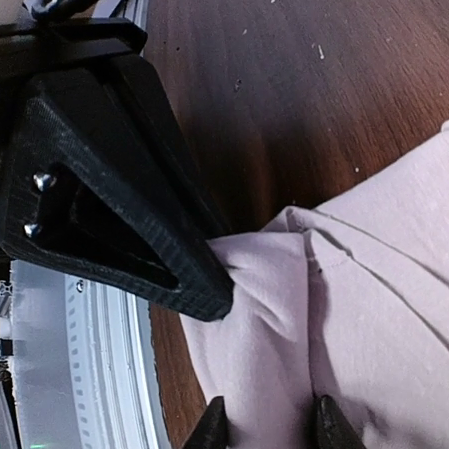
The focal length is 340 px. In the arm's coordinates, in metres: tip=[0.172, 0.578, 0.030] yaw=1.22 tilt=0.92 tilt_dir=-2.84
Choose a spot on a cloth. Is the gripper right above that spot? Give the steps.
Cloth: at (417, 299)
Spot straight below the gripper: (272, 412)
Offset right in the image ≈ 0.042 m
Offset up in the image ≈ 0.031 m
Image right, in the arm's axes = (cos(yaw), sin(yaw)) = (cos(1.22), sin(1.22)) = (0.344, 0.939)
Image up, in the arm's axes = (-sin(yaw), cos(yaw)) = (-0.939, 0.344)
Move = offset right * image right + offset up * image up = 0.042 * (0.344, 0.939) + 0.031 * (-0.939, 0.344) = (-0.015, 0.050) m
Goal = tip + move = (0.172, 0.578) + (-0.015, 0.050) = (0.157, 0.628) m
Distance to move = sqrt((-0.015)^2 + 0.050^2) = 0.052 m
Lined up (within 0.02 m)? 0.052 >= 0.02, so no
